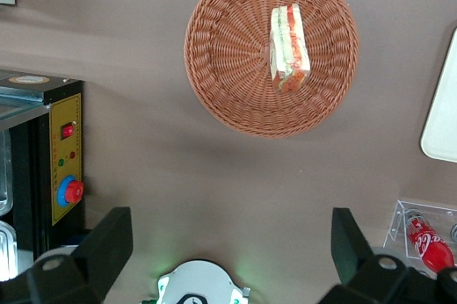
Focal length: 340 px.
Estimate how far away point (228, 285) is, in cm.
71.0
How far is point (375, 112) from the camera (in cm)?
64.6
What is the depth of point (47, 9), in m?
0.631
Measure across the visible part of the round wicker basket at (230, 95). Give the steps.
Physical size: about 29.1 cm
Edges: (186, 28), (355, 70)
Size in the image = sqrt((355 - 186)^2 + (70 - 28)^2) = 174 px
